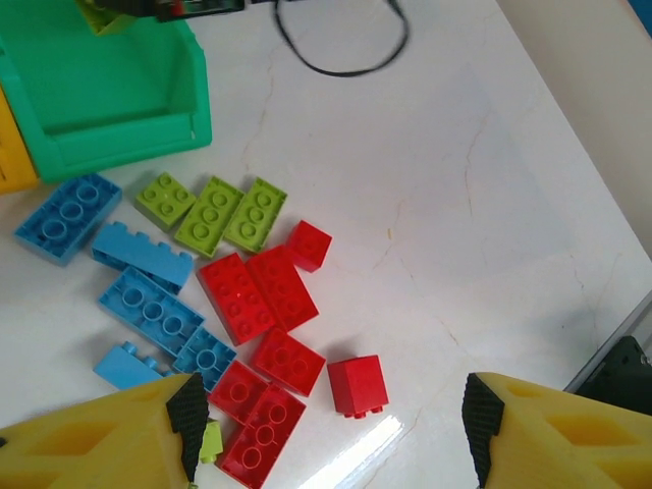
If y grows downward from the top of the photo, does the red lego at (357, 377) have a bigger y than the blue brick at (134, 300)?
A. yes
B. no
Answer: A. yes
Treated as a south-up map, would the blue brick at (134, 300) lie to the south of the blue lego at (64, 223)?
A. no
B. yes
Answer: A. no
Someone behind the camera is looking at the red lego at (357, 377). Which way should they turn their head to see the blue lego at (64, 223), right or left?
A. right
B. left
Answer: B. left
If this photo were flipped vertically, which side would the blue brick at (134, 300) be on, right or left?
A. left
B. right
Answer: A. left
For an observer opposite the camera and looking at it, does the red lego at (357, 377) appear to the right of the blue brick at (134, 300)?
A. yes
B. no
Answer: B. no
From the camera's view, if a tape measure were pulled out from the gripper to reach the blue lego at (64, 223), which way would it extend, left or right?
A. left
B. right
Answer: A. left
